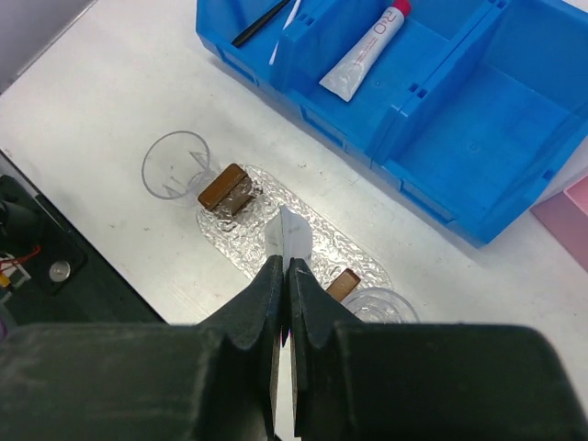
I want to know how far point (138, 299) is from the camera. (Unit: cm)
46.8 centimetres from the camera.
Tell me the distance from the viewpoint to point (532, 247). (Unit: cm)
Somewhere near 41.7 centimetres.
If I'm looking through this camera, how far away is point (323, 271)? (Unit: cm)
Around 44.2 centimetres.
